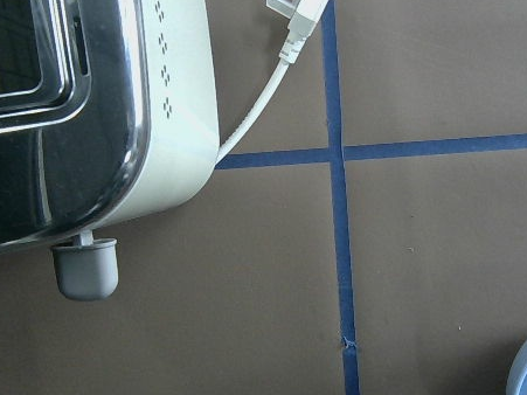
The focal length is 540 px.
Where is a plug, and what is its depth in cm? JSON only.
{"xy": [304, 11], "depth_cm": 33.8}
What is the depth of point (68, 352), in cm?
39.0
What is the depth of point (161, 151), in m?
0.22
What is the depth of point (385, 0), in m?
0.37
